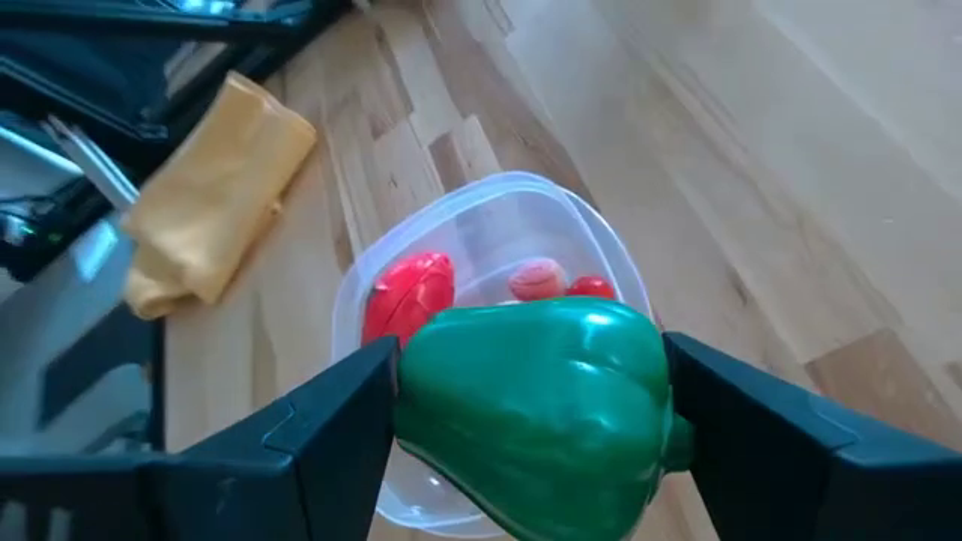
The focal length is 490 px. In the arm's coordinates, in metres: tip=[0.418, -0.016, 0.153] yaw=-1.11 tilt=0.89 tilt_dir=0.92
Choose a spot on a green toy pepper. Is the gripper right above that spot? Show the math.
Green toy pepper: at (535, 392)
Spot straight below the gripper: (532, 356)
Gap right in the picture ≈ 0.009 m
Gap up in the picture ≈ -0.011 m
Picture right, in the arm's axes = (cos(yaw), sin(yaw)) = (cos(-1.11), sin(-1.11)) = (0.445, -0.896)
Picture up, in the arm's axes = (-sin(yaw), cos(yaw)) = (0.896, 0.445)
Move = gap right × picture right + gap up × picture up = 0.009 × (0.445, -0.896) + (-0.011) × (0.896, 0.445) = (-0.006, -0.013) m
Target = tip + move = (0.418, -0.016) + (-0.006, -0.013) = (0.412, -0.029) m
Length of the move = √((-0.006)² + (-0.013)²) = 0.014 m
Lined up (within 0.02 m)? 0.014 < 0.02, so yes
